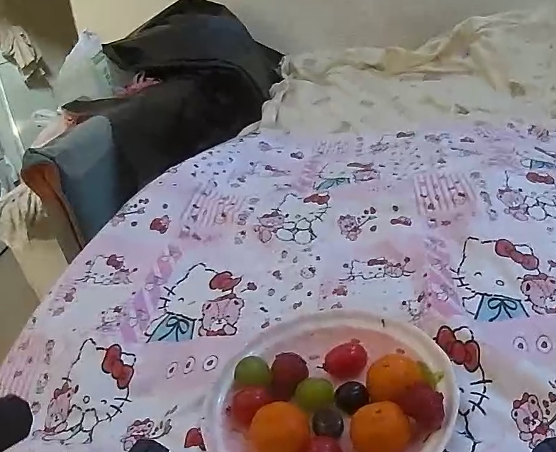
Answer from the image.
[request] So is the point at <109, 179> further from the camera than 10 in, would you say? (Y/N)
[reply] Y.
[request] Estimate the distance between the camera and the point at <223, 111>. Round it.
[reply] 50 in.
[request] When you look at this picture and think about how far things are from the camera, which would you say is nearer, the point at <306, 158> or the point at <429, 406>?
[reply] The point at <429, 406>.
